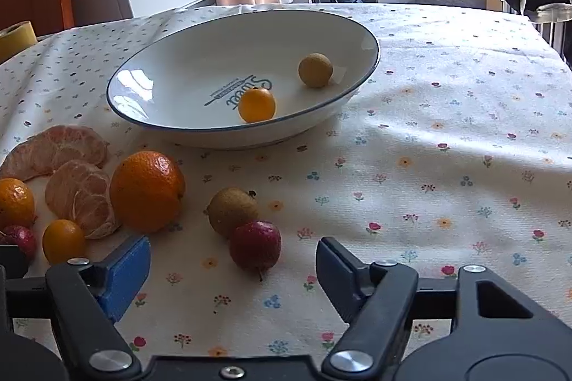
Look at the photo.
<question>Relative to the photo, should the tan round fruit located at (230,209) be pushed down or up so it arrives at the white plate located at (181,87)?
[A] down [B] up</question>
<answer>B</answer>
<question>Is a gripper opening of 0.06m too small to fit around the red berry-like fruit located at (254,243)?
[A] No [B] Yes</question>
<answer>A</answer>
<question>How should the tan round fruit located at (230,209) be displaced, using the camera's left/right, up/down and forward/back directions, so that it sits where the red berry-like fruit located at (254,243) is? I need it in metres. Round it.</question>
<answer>Right by 0.01m, then down by 0.01m, then back by 0.02m.</answer>
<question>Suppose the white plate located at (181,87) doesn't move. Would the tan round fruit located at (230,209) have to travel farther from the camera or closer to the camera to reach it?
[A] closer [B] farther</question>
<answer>B</answer>
